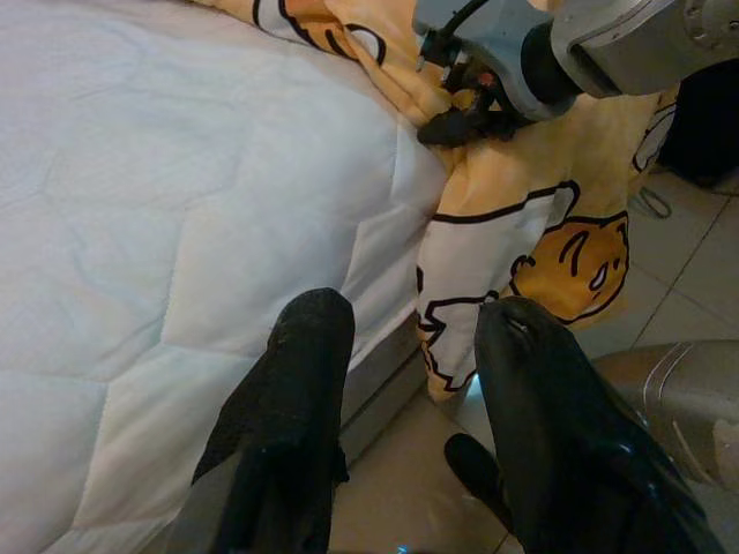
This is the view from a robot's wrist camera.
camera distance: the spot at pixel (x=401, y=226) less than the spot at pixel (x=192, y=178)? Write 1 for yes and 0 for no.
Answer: 0
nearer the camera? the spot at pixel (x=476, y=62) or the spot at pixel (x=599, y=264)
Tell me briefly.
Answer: That's the spot at pixel (x=476, y=62).
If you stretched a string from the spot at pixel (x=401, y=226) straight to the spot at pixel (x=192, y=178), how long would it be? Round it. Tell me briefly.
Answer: It comes to 15cm.
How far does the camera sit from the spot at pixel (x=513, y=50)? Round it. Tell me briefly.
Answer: Approximately 27cm.
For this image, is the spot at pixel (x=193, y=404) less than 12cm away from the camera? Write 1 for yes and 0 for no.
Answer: 0
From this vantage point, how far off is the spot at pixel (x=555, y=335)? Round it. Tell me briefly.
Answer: 8cm from the camera.
